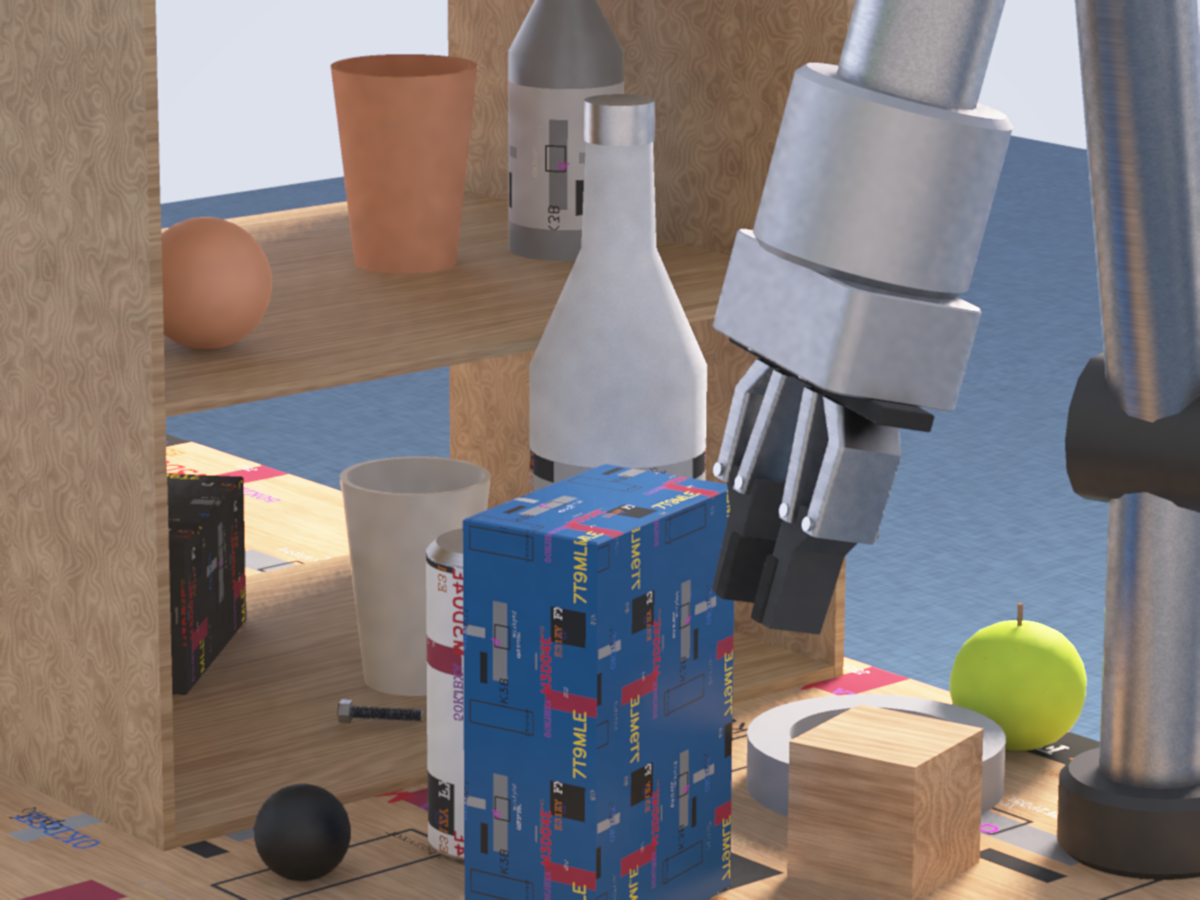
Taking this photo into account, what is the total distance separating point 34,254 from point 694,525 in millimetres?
316

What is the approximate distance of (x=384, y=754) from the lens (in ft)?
5.954

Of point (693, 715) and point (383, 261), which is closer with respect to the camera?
point (693, 715)

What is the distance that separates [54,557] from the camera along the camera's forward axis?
5.717 ft

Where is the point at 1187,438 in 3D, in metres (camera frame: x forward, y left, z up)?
(1.637, -0.235, 0.005)

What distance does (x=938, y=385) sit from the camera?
1.313m

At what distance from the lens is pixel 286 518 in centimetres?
221.3

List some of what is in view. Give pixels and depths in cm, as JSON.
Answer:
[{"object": "block", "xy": [884, 803], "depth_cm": 165.1}, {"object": "bolt", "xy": [376, 713], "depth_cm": 185.4}]

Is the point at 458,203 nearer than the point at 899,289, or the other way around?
the point at 899,289

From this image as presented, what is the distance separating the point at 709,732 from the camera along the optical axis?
163.9 centimetres

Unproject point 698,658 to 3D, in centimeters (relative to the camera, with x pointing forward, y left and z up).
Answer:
(162.3, -3.9, -8.3)

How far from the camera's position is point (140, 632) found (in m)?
1.698

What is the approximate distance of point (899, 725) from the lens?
5.547ft

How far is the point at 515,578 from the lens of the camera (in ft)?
5.156

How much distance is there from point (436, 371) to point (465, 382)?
12.502 ft

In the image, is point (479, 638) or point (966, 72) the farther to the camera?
point (479, 638)

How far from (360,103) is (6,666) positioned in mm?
311

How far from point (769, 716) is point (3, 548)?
0.344 m
